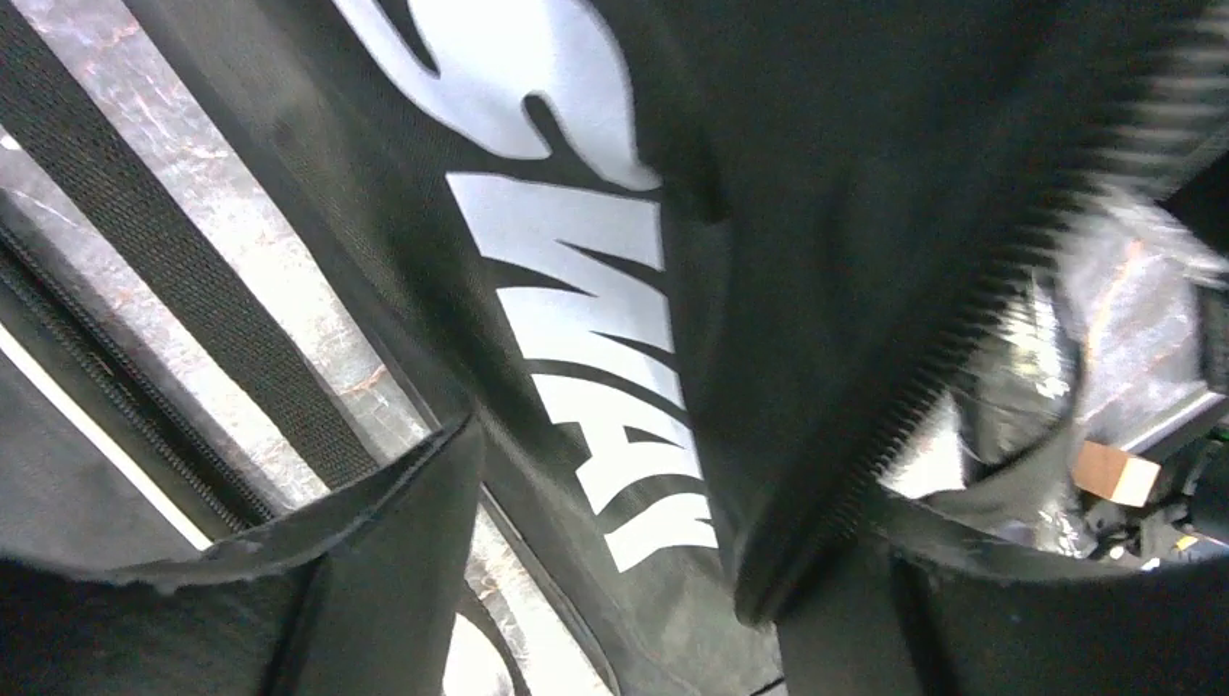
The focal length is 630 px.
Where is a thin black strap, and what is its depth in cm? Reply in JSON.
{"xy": [52, 119], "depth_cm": 15.3}
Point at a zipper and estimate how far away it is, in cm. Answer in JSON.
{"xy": [129, 392], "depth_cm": 17.1}
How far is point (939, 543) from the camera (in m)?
0.07
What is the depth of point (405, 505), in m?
0.09
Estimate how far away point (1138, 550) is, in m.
0.36
